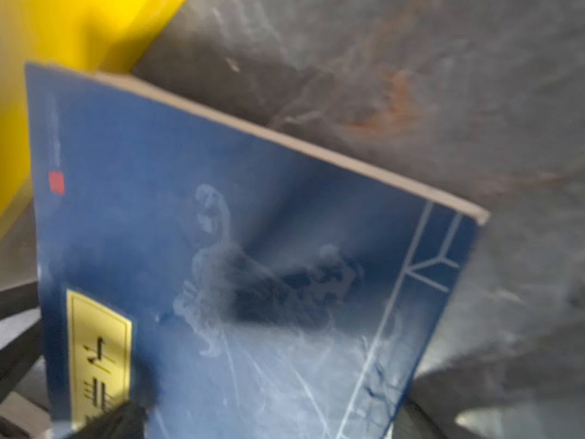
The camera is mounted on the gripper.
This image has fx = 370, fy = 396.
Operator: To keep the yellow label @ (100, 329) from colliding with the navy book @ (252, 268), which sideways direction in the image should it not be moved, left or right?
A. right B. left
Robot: A
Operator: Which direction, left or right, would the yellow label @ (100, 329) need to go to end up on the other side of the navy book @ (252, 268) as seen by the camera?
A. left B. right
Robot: B
